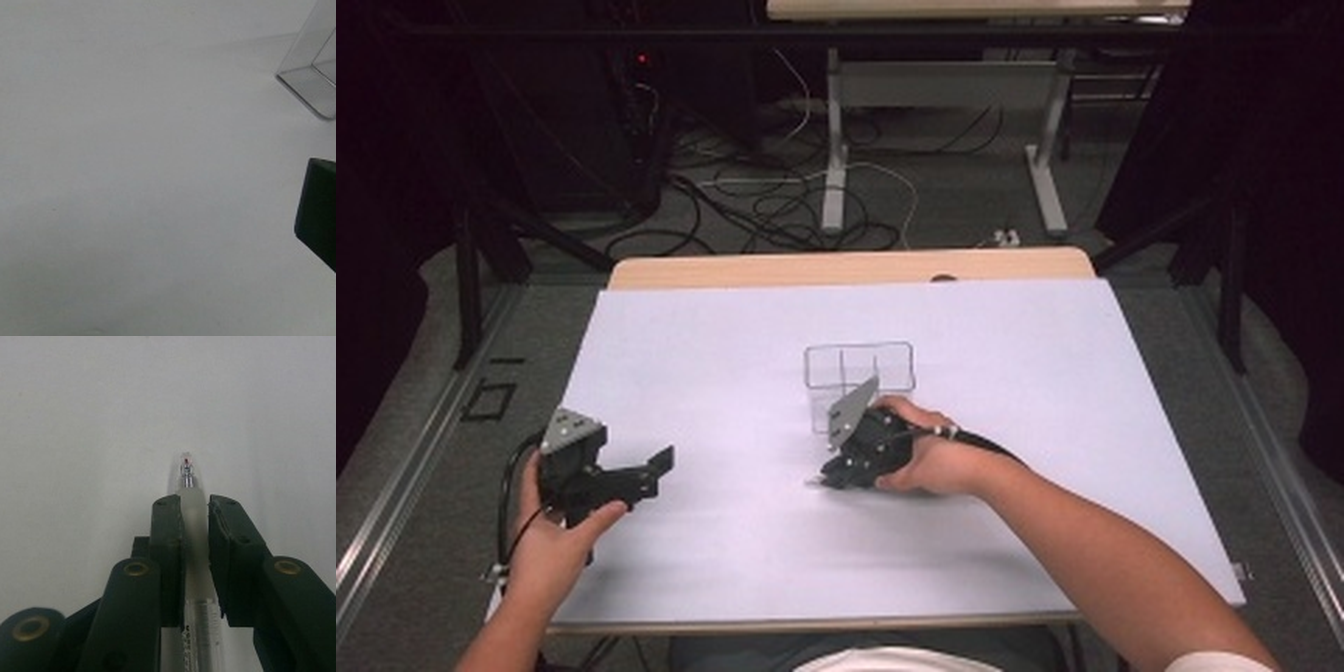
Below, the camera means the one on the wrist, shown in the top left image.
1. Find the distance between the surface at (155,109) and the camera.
around 22.9 cm
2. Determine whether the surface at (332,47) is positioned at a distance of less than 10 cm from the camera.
no
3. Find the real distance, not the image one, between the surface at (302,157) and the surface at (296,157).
around 0.5 cm
